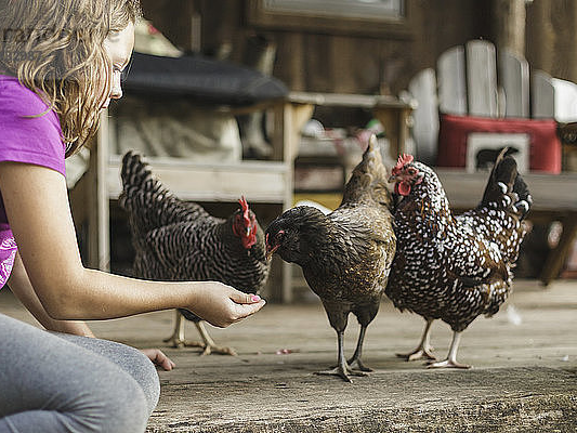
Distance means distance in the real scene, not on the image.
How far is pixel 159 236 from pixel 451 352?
830 mm

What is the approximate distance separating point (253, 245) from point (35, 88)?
848 mm

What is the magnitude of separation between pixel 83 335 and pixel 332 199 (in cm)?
269

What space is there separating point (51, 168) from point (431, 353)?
123cm

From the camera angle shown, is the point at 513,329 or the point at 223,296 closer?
the point at 223,296

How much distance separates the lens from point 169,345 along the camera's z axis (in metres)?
2.07

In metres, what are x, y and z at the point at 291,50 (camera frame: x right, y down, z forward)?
(0.02, -1.16, 5.16)

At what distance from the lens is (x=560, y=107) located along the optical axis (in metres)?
4.29

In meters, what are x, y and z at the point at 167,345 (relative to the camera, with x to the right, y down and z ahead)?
(-0.34, 0.36, 2.07)

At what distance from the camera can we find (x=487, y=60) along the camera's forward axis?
363 centimetres

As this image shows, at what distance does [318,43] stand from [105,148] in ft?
9.44

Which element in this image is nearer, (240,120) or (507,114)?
(507,114)

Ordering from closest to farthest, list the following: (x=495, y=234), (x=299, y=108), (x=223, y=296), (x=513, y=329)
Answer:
(x=223, y=296), (x=495, y=234), (x=513, y=329), (x=299, y=108)

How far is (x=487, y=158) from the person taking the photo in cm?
333

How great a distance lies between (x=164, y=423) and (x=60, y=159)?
1.65 ft

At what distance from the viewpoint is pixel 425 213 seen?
1709mm

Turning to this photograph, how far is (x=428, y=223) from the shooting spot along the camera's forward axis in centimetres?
170

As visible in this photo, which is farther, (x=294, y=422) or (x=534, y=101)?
(x=534, y=101)

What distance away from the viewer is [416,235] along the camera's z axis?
1692mm

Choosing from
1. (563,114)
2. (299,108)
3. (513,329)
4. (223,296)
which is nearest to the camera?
(223,296)

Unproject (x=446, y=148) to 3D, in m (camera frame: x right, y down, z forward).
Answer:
(0.72, -0.31, 3.36)

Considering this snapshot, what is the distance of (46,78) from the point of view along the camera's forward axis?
3.54ft

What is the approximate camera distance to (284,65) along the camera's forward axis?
516 centimetres
